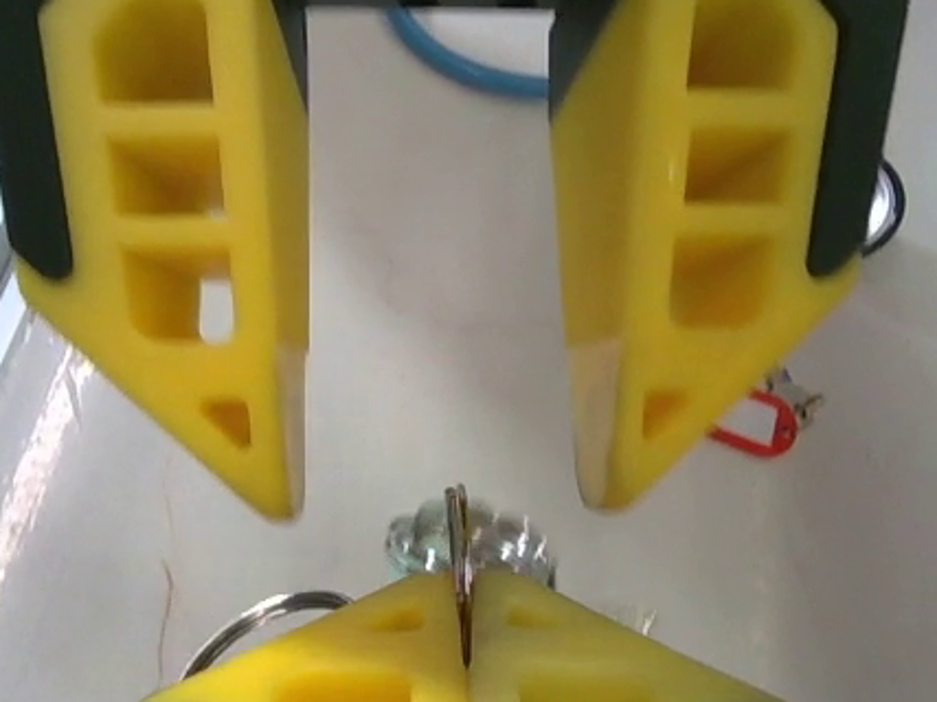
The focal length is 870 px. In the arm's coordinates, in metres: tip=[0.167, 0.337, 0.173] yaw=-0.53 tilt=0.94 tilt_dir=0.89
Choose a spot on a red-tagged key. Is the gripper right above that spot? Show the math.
Red-tagged key: at (749, 426)
Going straight down, the gripper lands at: (341, 686)
Error right in the picture ≈ 0.131 m
Error up in the picture ≈ 0.084 m
Picture right, in the arm's axes = (cos(yaw), sin(yaw)) = (cos(-0.53), sin(-0.53)) = (0.863, -0.506)
Picture up, in the arm's axes = (-sin(yaw), cos(yaw)) = (0.506, 0.863)
Move = error right × picture right + error up × picture up = 0.131 × (0.863, -0.506) + 0.084 × (0.506, 0.863) = (0.156, 0.006) m
New position = tip + move = (0.167, 0.337) + (0.156, 0.006) = (0.323, 0.343) m
Distance to move = √(0.156² + 0.006²) = 0.156 m
Lined up (within 0.02 m)? 0.156 ≥ 0.02, so no
